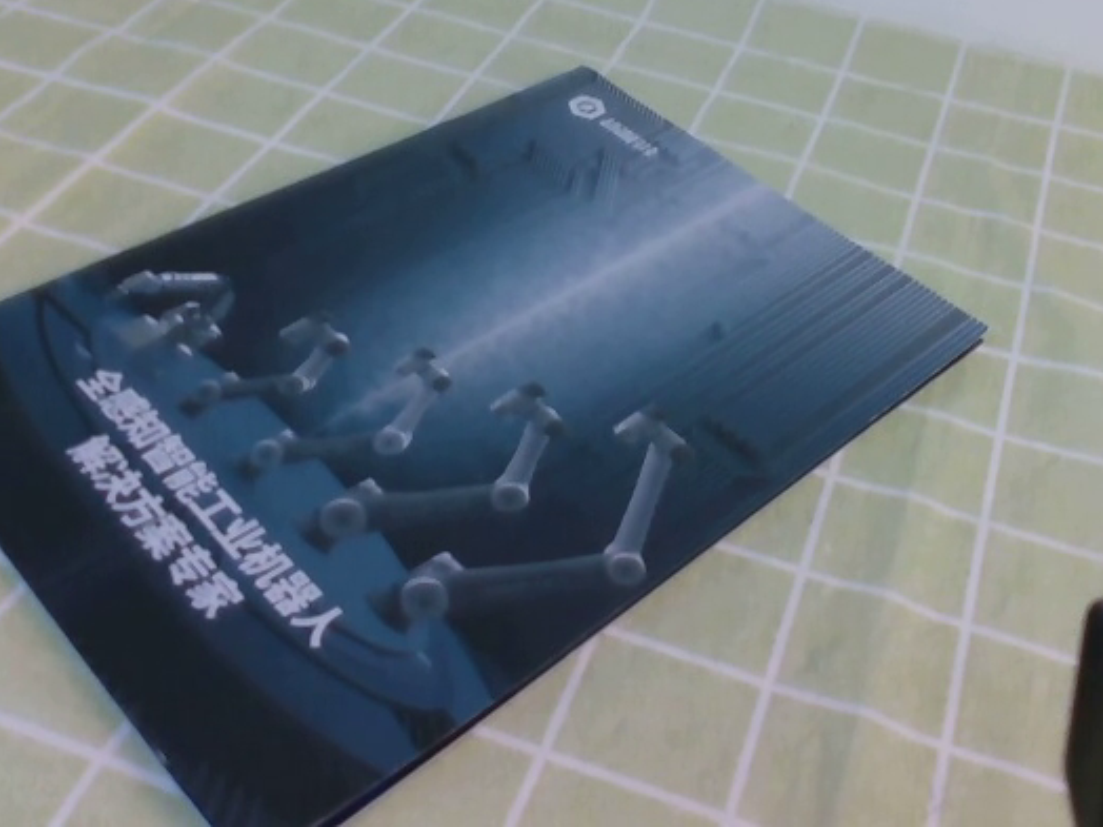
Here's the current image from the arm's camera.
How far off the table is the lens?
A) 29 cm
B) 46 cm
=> A)
